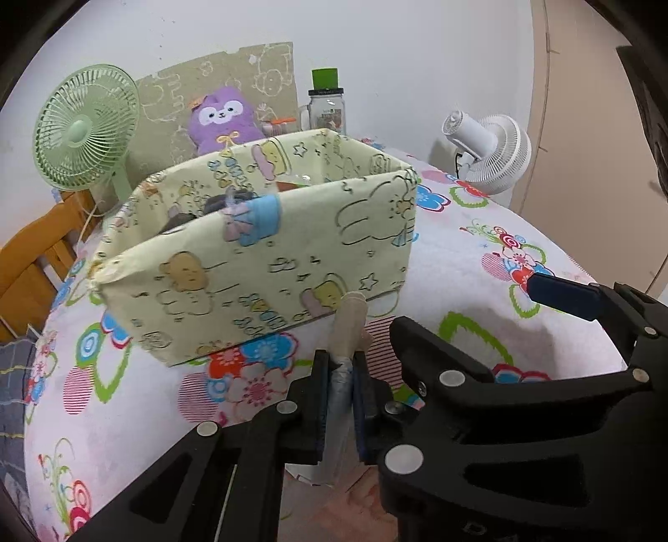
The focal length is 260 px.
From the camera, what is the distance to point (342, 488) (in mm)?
105

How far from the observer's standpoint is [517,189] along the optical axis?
38.65 inches

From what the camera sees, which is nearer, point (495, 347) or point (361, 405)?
point (361, 405)

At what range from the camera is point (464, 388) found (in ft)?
0.183

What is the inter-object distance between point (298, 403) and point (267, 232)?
0.077 m

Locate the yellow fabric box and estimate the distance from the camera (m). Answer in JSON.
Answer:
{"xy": [259, 267], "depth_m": 0.126}

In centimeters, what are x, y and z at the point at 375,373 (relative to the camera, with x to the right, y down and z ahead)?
(2.4, 5.1, 15.2)

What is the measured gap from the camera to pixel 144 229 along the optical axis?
160 mm

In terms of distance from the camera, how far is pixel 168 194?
19.7 centimetres

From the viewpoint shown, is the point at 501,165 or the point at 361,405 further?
the point at 501,165

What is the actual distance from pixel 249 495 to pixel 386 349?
0.133 meters

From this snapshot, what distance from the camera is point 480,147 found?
0.573m

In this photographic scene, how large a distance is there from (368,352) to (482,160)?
745 mm

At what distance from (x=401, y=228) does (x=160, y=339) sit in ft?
0.534

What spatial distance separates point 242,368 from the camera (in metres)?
0.158

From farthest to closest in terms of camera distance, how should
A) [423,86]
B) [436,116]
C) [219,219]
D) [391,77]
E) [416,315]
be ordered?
1. [436,116]
2. [423,86]
3. [391,77]
4. [416,315]
5. [219,219]

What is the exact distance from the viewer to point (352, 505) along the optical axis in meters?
0.097

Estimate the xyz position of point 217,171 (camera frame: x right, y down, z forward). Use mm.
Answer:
(-113, -114, 206)

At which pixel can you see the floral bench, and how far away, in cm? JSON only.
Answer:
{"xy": [479, 267], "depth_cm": 21.5}
